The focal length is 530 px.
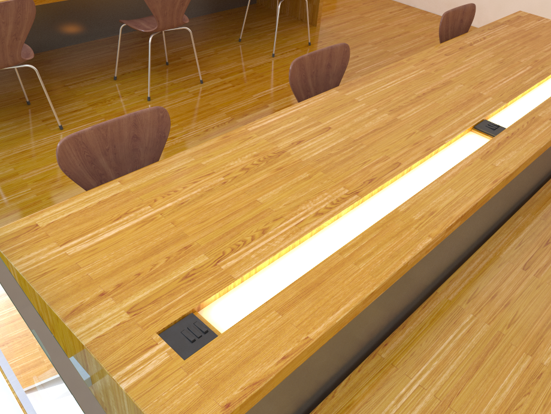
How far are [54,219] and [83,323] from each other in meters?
0.37

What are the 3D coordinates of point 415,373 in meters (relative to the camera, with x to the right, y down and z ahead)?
(0.38, 0.45, 1.45)

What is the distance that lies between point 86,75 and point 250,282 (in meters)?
2.61

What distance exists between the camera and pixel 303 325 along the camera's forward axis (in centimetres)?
115

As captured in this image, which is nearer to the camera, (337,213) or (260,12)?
(337,213)

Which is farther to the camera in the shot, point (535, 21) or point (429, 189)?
point (535, 21)

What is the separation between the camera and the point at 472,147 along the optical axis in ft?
6.15

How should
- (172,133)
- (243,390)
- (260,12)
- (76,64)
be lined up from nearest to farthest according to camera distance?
(243,390) < (172,133) < (76,64) < (260,12)

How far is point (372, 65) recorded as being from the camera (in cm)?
391

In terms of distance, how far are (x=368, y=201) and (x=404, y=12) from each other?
401cm

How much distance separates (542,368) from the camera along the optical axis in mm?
1494

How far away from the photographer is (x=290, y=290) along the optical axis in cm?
122

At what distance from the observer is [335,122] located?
1.89 m

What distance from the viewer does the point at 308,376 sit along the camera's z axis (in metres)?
1.23

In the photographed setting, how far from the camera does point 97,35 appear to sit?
3.86 metres

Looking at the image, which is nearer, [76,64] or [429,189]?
[429,189]

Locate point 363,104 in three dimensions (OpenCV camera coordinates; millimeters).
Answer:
(337, -389, 2021)

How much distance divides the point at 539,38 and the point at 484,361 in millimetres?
2050

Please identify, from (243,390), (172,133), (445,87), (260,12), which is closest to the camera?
(243,390)

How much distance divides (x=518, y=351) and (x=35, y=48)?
342cm

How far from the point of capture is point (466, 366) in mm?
1480

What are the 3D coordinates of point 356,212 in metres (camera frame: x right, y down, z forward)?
(0.23, 0.02, 1.52)

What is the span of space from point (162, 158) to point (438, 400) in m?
1.82
